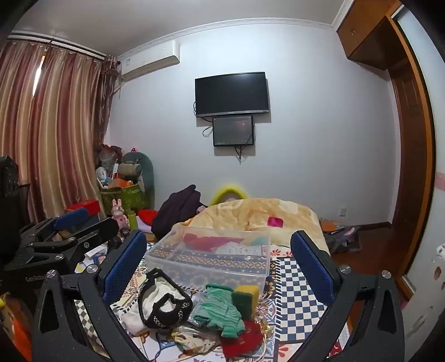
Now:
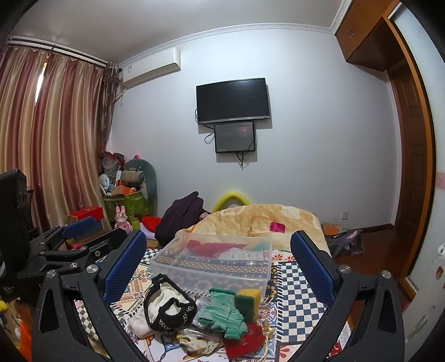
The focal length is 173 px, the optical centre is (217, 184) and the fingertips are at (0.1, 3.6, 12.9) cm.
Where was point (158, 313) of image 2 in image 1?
[153, 309]
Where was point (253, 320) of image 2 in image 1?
[251, 318]
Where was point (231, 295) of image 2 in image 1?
[228, 291]
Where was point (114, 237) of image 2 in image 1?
[104, 227]
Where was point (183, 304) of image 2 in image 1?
[178, 300]
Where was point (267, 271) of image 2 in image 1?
[265, 267]
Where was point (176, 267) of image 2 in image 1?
[172, 261]
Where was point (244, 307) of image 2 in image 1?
[241, 304]
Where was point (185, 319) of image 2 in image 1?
[181, 316]
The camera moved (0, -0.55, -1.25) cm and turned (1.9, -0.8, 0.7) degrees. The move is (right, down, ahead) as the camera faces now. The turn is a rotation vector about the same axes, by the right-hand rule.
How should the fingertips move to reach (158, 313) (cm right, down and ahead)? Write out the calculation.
Match in image 1: (153, 309)
Lens distortion: too large to triangulate
Depth by eye: about 20.6 cm
Right of the camera: about -9.4 cm
Down from the camera: about 20.5 cm
Offset = (right, down, depth) - fingertips = (-9.4, 20.5, 20.6) - (0.1, 3.6, 12.9) = (-9.5, 16.9, 7.7) cm
If I closed now, would that point be between the fingertips? no
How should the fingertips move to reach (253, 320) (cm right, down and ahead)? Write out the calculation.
Match in image 1: (251, 318)
Lens distortion: too large to triangulate
Depth by eye: about 22.2 cm
Right of the camera: about 6.1 cm
Down from the camera: about 23.2 cm
Offset = (right, down, depth) - fingertips = (6.1, 23.2, 22.2) - (0.1, 3.6, 12.9) = (6.0, 19.6, 9.3) cm
If I closed now, would that point be between the fingertips? no
